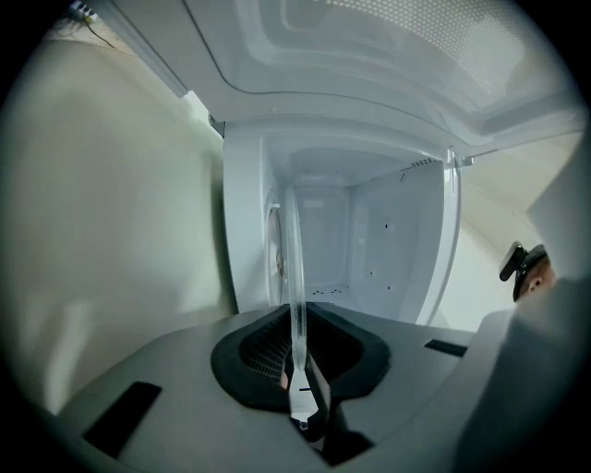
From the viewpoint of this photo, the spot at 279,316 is 8 centimeters away.
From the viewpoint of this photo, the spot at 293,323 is 9 centimeters away.
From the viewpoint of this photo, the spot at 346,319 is 7 centimeters away.
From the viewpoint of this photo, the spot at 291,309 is 9 centimeters away.
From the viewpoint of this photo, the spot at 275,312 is 9 centimeters away.
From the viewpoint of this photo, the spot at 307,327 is 9 centimeters away.
